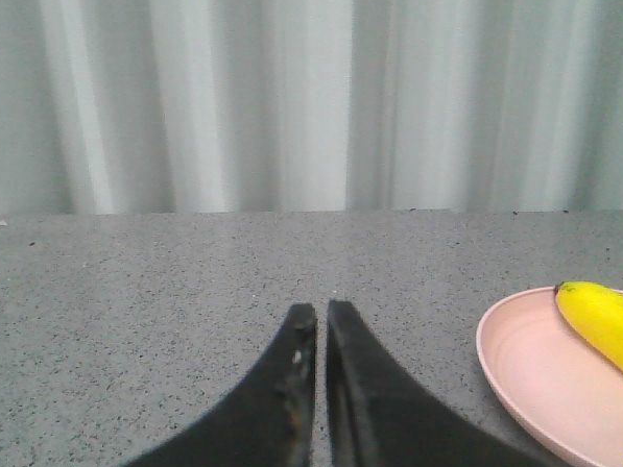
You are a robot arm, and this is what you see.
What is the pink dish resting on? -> The pink dish is resting on the grey speckled surface.
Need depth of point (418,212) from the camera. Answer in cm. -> 66.8 cm
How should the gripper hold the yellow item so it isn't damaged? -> Gently, around its middle
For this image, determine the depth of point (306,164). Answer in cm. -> 64.6 cm
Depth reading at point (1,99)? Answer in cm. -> 61.0 cm
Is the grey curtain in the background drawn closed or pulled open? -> Drawn closed
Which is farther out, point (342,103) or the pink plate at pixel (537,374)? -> point (342,103)
